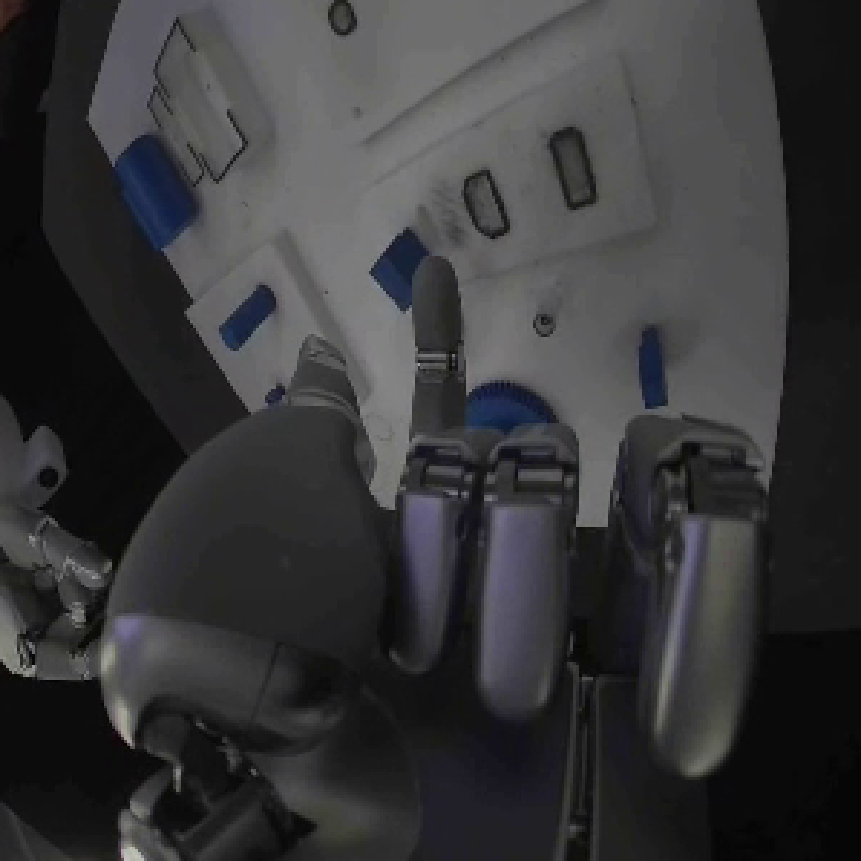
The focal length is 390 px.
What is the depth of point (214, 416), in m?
0.473
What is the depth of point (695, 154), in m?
0.100
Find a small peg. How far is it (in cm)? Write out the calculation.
Pixel: (395, 266)
Edges: (388, 295), (408, 233)
Size in pixels = √((408 − 388)² + (295 − 233)²) = 65 px
Physical size ≈ 2.6 cm
Distance from the camera = focal length × physical size / size in pixels = 390 × 2.6 / 65 = 15.6 cm
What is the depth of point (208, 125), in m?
0.183
